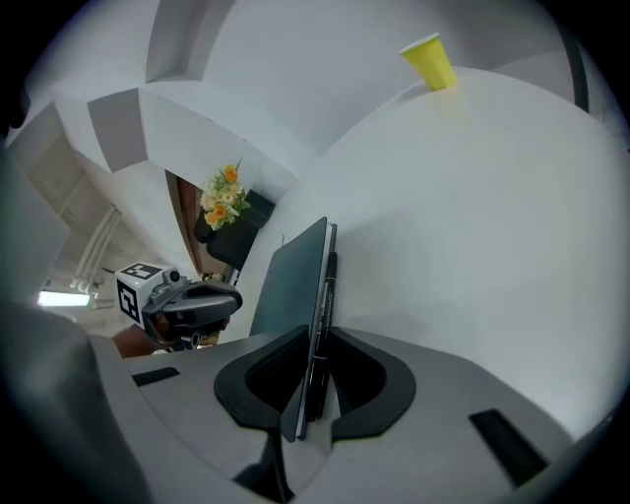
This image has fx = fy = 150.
> Using depth, how far is the notebook at (294, 285) from the point at (390, 213)?
Roughly 11.7 cm
> How much distance separates the camera from the black pen at (325, 295)?
Roughly 13.0 cm
> Looking at this photo, is the point at (228, 145) or the notebook at (294, 285) farther from where the picture was taken?
The point at (228, 145)
> Is the point at (215, 252) in front of the point at (333, 129), as seen from the camera? Write 1 for yes and 0 for no.
0
> Please report the distance between the lens and the point at (357, 200).
Roughly 16.2 cm
